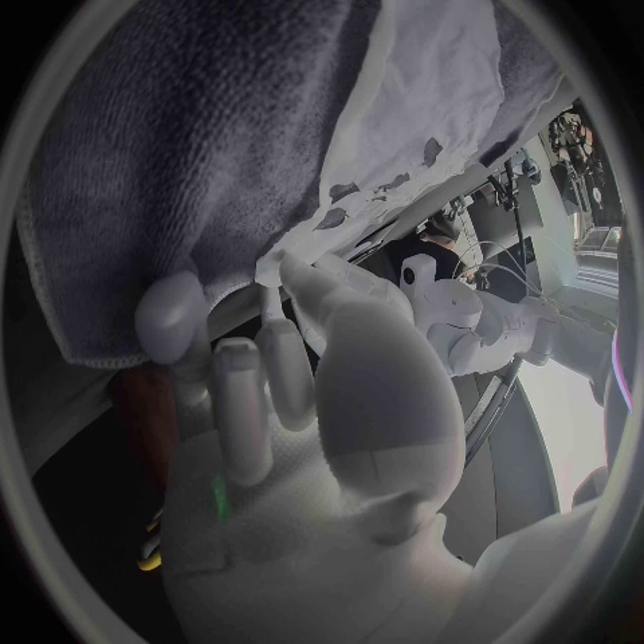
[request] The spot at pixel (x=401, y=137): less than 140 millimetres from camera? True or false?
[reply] true
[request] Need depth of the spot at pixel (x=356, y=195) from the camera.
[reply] 115 millimetres
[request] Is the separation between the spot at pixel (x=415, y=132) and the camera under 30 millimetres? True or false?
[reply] false
